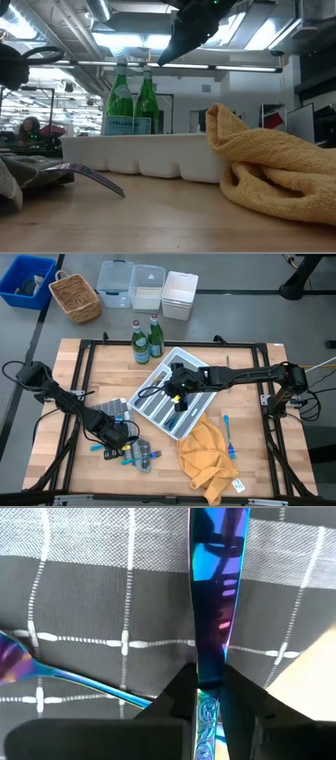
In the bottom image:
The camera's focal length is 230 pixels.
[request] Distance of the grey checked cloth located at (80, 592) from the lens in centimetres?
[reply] ~9 centimetres.
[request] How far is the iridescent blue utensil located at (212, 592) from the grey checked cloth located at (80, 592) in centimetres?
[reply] ~5 centimetres.
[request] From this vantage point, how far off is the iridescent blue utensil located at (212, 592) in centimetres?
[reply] ~8 centimetres.
